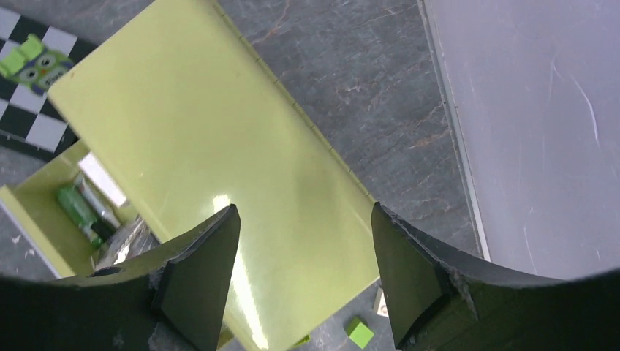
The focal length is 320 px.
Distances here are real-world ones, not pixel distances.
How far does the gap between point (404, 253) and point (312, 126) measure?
17.4 cm

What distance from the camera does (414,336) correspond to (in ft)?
0.297

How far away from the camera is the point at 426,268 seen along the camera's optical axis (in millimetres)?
81

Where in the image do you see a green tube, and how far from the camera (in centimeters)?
[77,209], 32.0 centimeters

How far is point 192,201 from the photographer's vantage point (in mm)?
243

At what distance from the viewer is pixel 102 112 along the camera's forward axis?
24.5 centimetres

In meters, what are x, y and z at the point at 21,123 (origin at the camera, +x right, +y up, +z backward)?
(-0.344, 0.064, -0.375)

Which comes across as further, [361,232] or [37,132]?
[37,132]

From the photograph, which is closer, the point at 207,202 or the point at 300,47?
the point at 207,202

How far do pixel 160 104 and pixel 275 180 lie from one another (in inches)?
4.21

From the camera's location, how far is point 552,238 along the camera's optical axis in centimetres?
38.3

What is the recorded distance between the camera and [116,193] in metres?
0.293

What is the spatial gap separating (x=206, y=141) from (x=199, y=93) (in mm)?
37

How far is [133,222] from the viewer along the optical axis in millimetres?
314

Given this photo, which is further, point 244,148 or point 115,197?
point 115,197

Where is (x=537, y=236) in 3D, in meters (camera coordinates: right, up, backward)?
(0.296, -0.078, -0.406)

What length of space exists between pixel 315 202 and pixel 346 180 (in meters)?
0.029

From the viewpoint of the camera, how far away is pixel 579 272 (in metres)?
0.356
